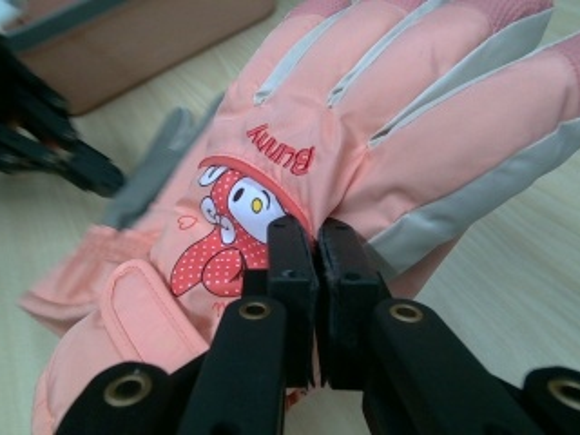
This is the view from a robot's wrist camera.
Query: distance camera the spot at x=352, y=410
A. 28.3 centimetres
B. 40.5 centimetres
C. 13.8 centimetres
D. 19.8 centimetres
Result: D.
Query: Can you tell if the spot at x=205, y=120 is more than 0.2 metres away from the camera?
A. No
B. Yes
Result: B.
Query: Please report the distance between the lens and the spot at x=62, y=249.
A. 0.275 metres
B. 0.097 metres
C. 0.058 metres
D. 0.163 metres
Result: A.
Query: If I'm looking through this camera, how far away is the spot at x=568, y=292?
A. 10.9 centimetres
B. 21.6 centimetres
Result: B.
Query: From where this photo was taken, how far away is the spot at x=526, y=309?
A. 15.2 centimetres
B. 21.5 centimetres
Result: B.
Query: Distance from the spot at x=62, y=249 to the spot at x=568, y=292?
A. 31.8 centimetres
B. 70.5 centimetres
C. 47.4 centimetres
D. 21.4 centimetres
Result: A.
